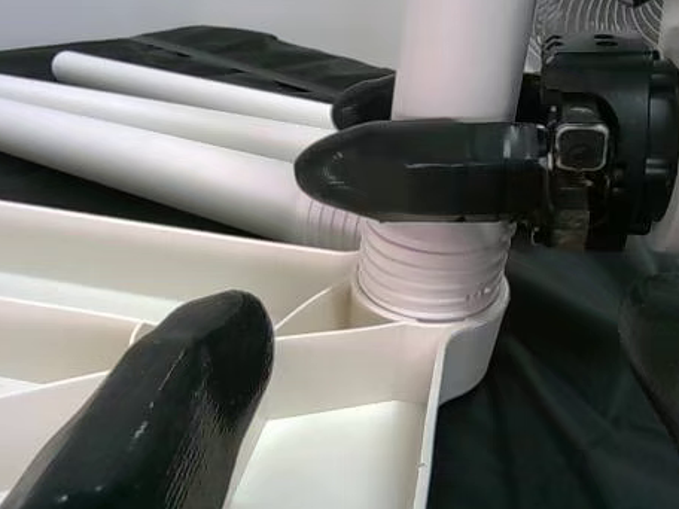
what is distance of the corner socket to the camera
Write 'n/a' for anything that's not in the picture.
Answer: 19 centimeters
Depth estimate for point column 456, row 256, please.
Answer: 18 centimeters
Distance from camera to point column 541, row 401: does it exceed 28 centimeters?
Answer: no
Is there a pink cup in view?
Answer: no
